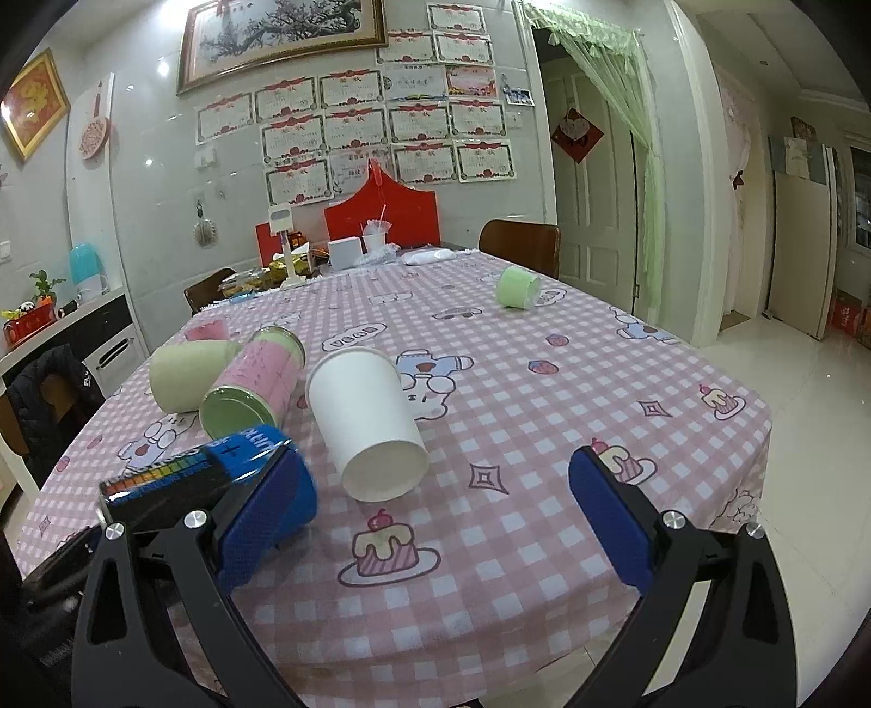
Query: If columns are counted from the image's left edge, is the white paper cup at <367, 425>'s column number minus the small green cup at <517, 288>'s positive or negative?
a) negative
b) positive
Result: a) negative
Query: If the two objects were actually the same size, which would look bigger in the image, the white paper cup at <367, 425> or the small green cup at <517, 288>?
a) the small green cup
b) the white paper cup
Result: b) the white paper cup
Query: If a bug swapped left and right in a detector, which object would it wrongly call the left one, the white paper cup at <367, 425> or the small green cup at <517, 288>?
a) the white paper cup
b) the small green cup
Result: b) the small green cup
